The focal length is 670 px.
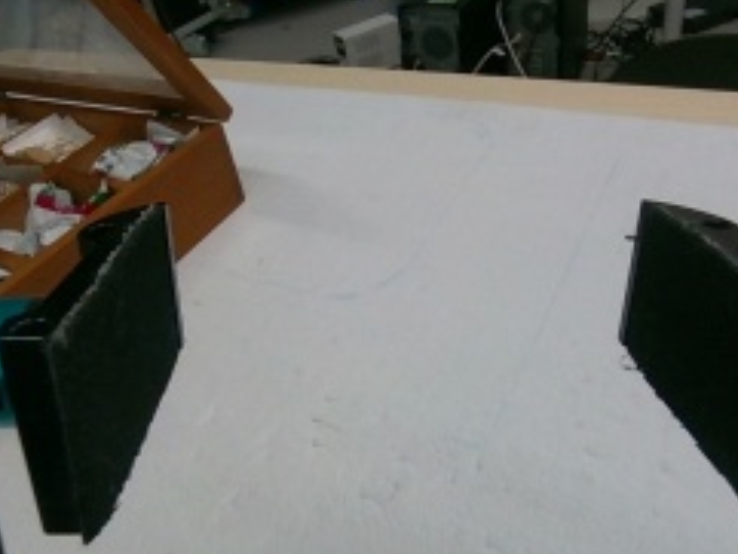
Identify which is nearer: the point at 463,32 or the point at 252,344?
the point at 252,344

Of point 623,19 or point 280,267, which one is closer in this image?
point 280,267

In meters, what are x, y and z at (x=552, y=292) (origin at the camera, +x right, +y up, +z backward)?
(0.080, -0.007, -0.292)

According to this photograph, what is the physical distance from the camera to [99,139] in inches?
14.78

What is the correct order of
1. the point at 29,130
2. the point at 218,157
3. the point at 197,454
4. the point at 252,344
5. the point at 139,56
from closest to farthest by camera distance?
1. the point at 197,454
2. the point at 252,344
3. the point at 139,56
4. the point at 218,157
5. the point at 29,130

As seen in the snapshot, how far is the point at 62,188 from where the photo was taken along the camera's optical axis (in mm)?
347

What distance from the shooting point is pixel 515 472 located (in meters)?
0.227

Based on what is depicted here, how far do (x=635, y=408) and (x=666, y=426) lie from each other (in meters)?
0.012

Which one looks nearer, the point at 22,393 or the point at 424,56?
the point at 22,393

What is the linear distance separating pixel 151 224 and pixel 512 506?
16.5cm

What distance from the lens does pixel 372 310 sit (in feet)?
0.992

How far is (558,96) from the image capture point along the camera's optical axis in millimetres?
471

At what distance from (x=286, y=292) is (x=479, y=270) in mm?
92

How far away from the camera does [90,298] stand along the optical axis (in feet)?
0.263

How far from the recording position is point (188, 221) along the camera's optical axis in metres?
0.356

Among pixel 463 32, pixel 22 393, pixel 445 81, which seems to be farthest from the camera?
pixel 463 32

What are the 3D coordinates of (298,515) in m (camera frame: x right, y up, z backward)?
(-0.024, -0.082, -0.227)

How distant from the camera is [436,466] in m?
0.234

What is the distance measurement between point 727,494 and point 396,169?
245 millimetres

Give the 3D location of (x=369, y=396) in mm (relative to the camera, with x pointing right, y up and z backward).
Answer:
(0, -47, -263)

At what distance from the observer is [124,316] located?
8.9cm

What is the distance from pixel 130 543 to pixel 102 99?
280 mm

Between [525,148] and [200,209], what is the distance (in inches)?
7.41
